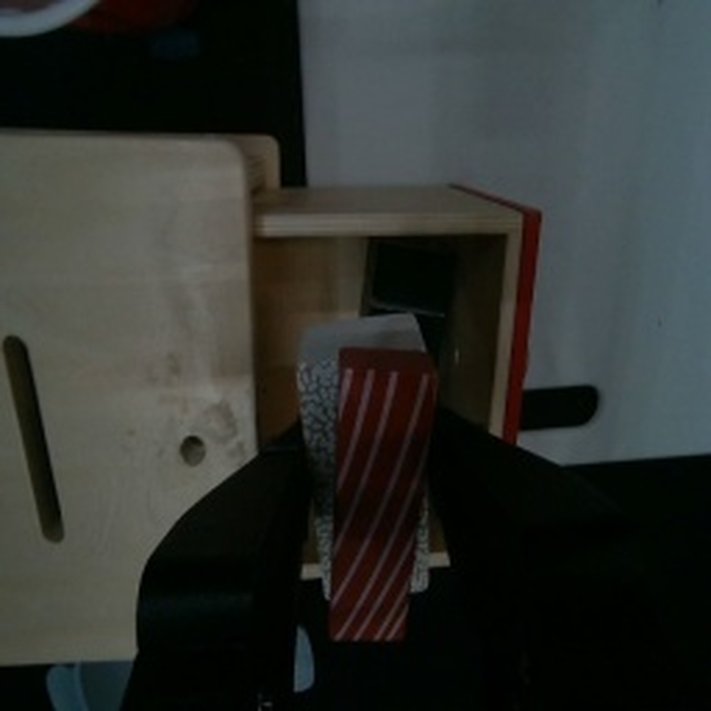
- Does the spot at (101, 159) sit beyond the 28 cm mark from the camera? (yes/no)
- No.
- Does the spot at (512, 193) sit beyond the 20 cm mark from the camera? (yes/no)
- Yes.
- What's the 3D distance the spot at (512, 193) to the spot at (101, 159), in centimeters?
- It comes to 21 cm.
